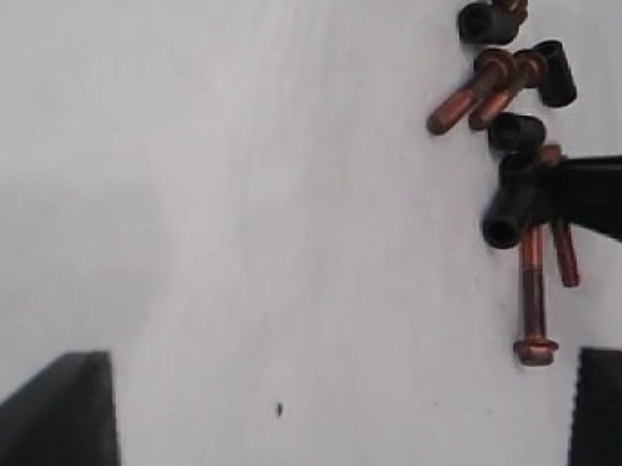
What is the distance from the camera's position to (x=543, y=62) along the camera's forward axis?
418 mm

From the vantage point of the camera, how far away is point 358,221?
29.5cm

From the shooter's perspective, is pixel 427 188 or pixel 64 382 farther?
pixel 427 188

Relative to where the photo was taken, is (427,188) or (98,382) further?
(427,188)

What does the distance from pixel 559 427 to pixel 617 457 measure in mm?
357

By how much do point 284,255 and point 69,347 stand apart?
8.1 centimetres

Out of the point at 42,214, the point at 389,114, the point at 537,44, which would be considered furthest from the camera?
the point at 537,44

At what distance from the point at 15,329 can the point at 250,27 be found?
0.113m

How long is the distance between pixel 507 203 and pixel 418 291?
87mm

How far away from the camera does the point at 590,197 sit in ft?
1.310

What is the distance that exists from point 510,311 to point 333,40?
17.3 centimetres

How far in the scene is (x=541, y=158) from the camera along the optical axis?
1.338ft

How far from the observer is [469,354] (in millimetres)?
360

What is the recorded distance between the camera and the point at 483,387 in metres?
0.370

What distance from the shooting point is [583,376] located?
11.4 cm

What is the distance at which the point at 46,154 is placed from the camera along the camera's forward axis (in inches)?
7.37

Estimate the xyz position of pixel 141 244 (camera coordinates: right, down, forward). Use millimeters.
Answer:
(-39, 3, 209)

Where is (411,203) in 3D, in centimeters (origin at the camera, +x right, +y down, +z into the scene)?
(3.7, -1.1, 32.7)

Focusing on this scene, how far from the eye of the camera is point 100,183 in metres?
0.199

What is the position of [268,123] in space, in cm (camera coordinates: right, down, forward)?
(-1.2, -3.1, 25.4)

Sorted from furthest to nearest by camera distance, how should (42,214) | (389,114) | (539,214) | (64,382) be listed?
1. (539,214)
2. (389,114)
3. (42,214)
4. (64,382)

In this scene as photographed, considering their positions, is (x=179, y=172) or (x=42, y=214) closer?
(x=42, y=214)

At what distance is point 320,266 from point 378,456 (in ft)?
0.223
